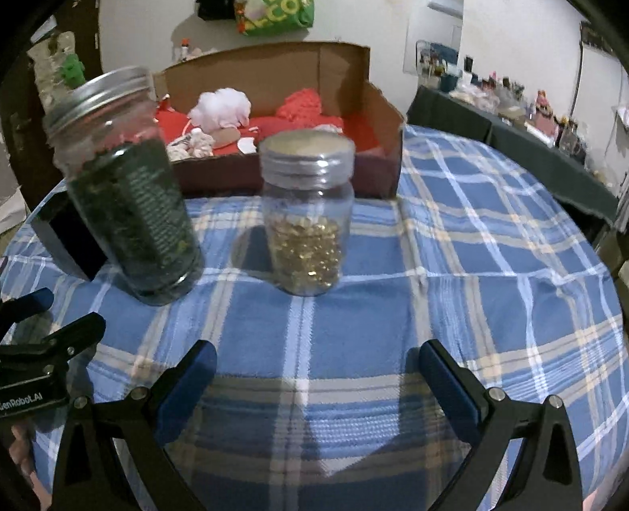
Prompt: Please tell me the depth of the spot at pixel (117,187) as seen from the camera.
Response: Its depth is about 0.077 m.

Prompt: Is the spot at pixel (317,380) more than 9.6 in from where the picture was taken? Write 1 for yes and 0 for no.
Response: 0

